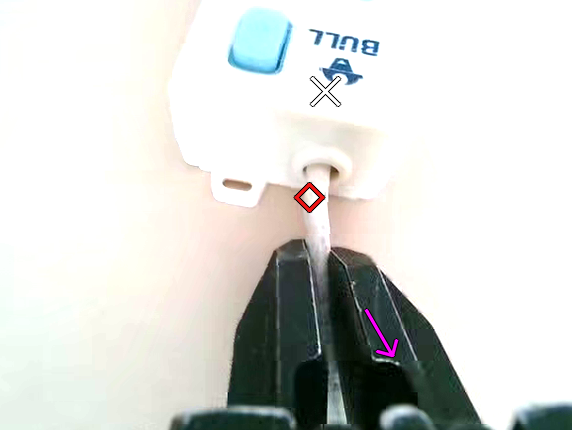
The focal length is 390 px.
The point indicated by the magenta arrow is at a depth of 6 centimeters.
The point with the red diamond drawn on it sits 10 centimeters from the camera.
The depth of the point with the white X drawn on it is 10 centimeters.
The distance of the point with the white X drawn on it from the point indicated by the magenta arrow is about 7 centimeters.
